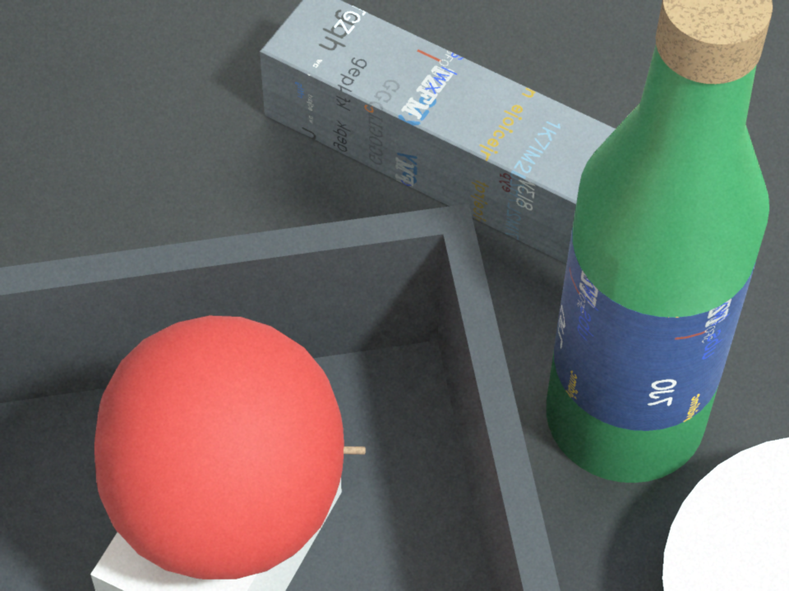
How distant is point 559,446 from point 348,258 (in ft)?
0.359

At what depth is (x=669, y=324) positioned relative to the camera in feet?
2.038

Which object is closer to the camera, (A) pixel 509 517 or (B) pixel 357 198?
(A) pixel 509 517

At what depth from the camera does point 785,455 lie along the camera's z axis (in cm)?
68.8

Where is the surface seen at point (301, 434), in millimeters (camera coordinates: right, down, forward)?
(-28, 42, 588)

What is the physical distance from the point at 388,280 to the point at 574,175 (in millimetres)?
88

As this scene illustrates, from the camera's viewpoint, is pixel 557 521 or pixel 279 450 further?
pixel 557 521

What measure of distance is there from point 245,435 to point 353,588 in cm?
12.9

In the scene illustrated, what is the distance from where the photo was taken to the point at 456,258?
677 millimetres

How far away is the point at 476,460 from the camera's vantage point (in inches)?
26.77

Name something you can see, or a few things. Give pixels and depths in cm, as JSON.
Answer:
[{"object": "box", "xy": [431, 120], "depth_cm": 75.0}]

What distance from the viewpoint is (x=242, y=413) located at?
58.1cm

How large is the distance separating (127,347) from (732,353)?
0.750 ft

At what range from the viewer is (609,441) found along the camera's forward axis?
692 millimetres

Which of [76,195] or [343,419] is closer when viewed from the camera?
[343,419]

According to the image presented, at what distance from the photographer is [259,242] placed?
26.76 inches

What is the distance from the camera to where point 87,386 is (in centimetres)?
72.7

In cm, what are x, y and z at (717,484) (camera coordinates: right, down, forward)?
(11.3, 6.6, 68.1)
